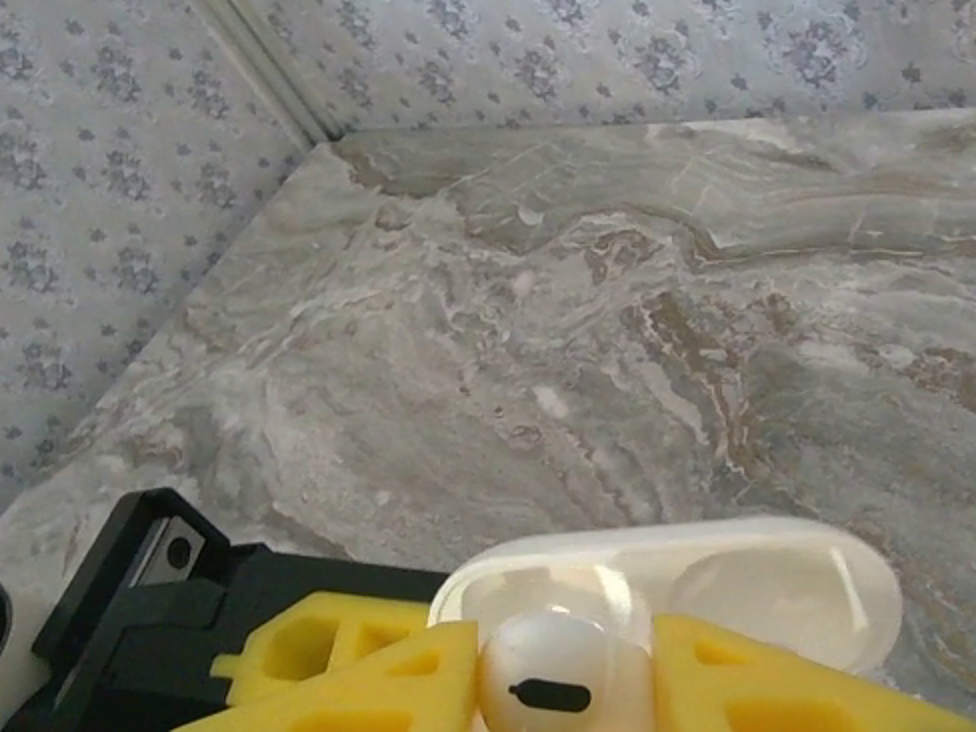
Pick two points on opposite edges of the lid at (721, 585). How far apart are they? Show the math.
Real size ≈ 5.6 cm
Endpoints: (467, 563), (901, 602)
Size in the image = √((901 - 467)² + (602 - 563)²) = 436 px
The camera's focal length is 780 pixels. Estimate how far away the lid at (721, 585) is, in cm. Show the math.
Depth = focal length × real size / size in the image = 780 × 5.6 / 436 = 10.0 cm
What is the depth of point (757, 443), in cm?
38.4
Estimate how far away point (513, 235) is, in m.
0.57
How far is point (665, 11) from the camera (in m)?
0.54
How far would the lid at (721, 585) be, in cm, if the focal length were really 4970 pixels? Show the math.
Depth = focal length × real size / size in the image = 4970 × 5.6 / 436 = 63.8 cm
